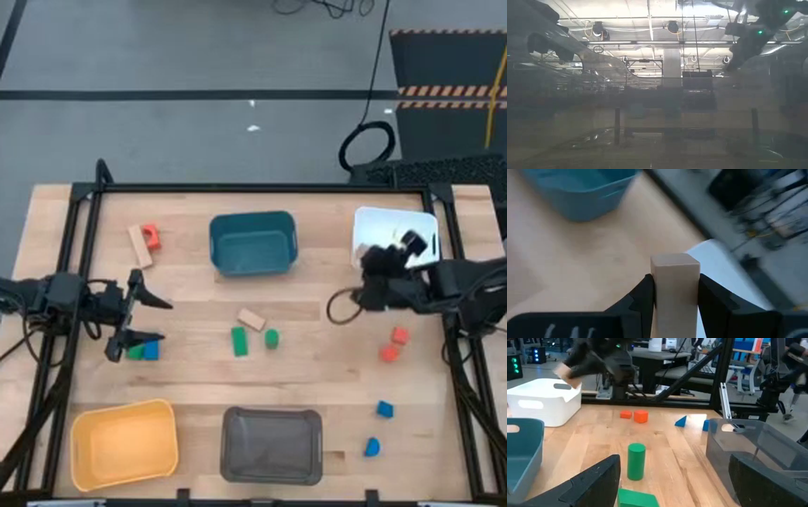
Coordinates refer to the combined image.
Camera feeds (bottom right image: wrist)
**Question:** So how much further back is the green cylinder seen at (635, 461) than the green wedge seen at (637, 502), then?
**Answer:** 5.1 cm more distance.

**Question:** So how much further back is point (678, 372) than point (773, 395), then?
**Answer:** 29.7 cm more distance.

**Question:** So how much further back is point (673, 387) than point (538, 498), then?
**Answer:** 65.6 cm more distance.

**Question:** So how much further back is point (683, 379) than point (634, 460), then?
**Answer:** 38.6 cm more distance.

**Question:** Estimate the camera's range to point (742, 396).
**Answer:** Maybe 318.9 cm.

